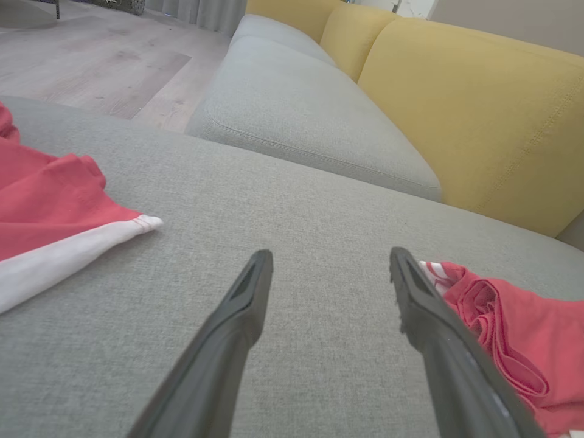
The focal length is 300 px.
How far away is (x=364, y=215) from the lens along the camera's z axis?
32.7 cm

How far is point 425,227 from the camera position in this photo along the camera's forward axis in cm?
35.0

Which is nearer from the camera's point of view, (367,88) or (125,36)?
(367,88)

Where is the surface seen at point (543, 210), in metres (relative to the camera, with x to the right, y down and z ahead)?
(0.571, -0.021, 0.605)

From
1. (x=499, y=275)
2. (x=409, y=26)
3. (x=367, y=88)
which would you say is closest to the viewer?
(x=499, y=275)

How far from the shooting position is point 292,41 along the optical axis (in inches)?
65.05

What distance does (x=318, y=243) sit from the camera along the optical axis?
260mm

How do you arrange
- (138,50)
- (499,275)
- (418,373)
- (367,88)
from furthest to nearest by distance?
(138,50), (367,88), (499,275), (418,373)

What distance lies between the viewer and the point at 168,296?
18.3cm

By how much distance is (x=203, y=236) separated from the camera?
0.230 m

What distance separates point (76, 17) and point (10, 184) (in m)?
2.507

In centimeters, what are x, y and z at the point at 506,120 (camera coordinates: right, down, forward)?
(44.9, -21.0, 57.7)

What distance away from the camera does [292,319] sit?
19.2 cm

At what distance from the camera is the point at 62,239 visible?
174 mm

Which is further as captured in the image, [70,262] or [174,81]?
[174,81]

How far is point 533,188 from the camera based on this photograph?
22.46 inches

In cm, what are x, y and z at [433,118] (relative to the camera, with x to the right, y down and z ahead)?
(40.4, -28.8, 81.9)

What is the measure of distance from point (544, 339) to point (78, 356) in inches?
11.37

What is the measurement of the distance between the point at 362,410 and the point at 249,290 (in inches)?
4.84

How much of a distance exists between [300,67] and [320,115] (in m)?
0.481

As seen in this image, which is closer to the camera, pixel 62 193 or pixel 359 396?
pixel 359 396

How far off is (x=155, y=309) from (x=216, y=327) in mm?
119

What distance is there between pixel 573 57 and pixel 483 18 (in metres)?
0.793
